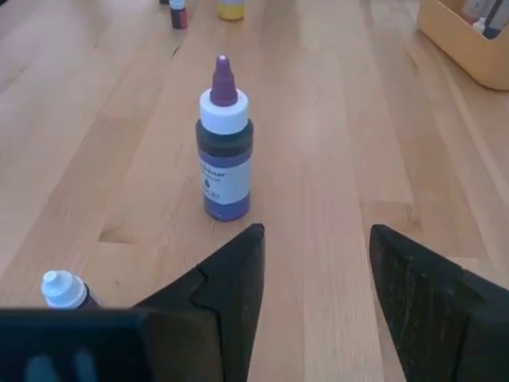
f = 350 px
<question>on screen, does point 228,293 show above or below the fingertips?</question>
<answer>Below</answer>
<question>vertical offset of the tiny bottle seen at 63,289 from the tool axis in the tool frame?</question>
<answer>Down by 0.050m</answer>
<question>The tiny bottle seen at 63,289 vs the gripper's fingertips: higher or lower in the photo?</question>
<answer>Lower</answer>
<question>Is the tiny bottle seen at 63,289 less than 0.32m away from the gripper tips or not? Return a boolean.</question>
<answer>True</answer>
